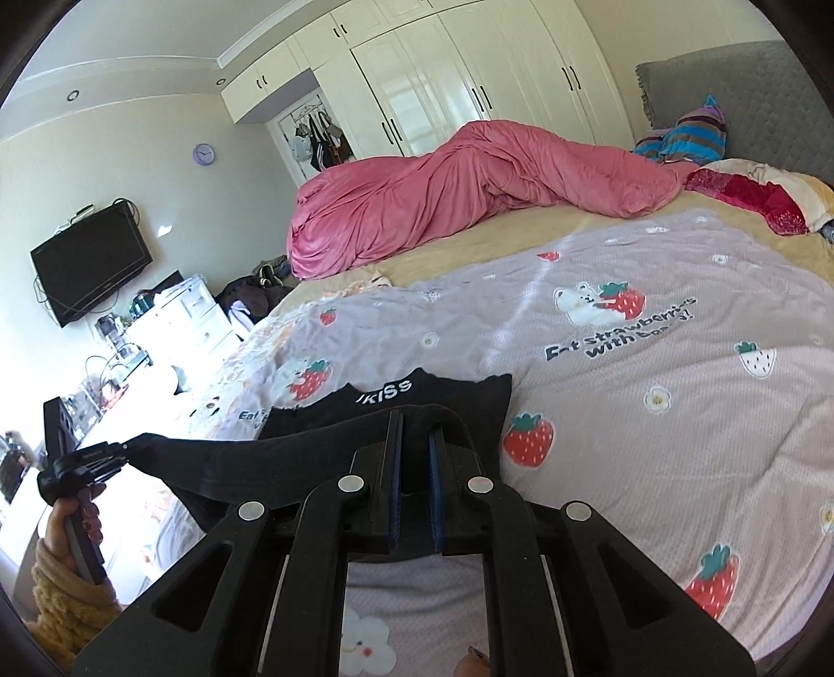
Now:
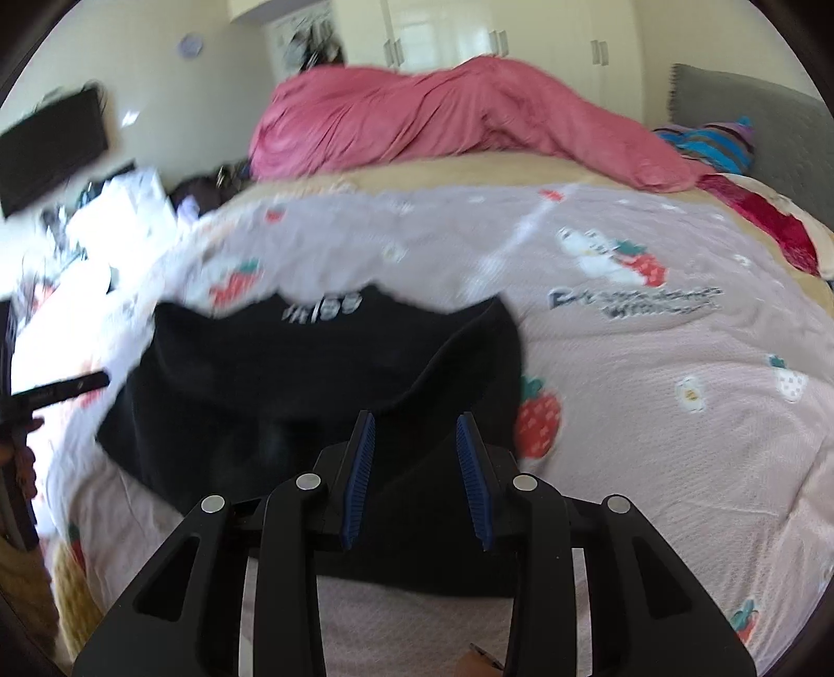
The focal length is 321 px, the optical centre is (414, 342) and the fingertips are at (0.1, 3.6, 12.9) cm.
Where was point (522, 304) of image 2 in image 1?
[526, 362]
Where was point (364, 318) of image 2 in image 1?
[416, 393]
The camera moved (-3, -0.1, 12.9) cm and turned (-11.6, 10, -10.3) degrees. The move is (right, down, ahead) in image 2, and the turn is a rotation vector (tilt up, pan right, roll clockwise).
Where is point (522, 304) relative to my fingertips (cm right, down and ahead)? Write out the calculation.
Same point in image 1: (526, 362)
Lens distortion: small
Without the rotation = (526, 362) rotated by (11.6, -10, 10.3) degrees = (467, 312)
Parallax in x = 467 − 522 = -55 px
Pixels from centre = 467 − 414 = 53 px
Depth = (focal length × move right − pixels from centre × move ahead) / parallax = (321 × (-3) − 53 × 12.9) / (-55) = (-963 − 683.7) / (-55) = -1646.7 / (-55) = 29.9 cm
Right of the camera ≈ 10.6 cm
Down from the camera ≈ -3.7 cm
Offset = (right, down, depth) − fingertips = (10.6, -3.7, 29.9) − (0.1, 3.6, 12.9) = (10.5, -7.3, 17.0) cm
Would the fingertips close on that exact spot? no
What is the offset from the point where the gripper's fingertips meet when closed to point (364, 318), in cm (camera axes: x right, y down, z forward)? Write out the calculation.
Same point in image 1: (416, 393)
Lens distortion: small
Without the rotation = (416, 393) rotated by (11.6, -10, 10.3) degrees = (356, 323)
Parallax in x = 356 − 364 = -8 px, too small to triangulate
Depth ≈ 31.3 cm
Right of the camera = (x − centre x) × depth / focal length = (364 − 414) × 31.3 / 321 = -4.9 cm
Down from the camera = (y − centre y) × depth / focal length = (318 − 342) × 31.3 / 321 = -2.3 cm
Offset = (right, down, depth) − fingertips = (-4.9, -2.3, 31.3) − (0.1, 3.6, 12.9) = (-5.0, -5.9, 18.4) cm
Would the fingertips close on that exact spot? no
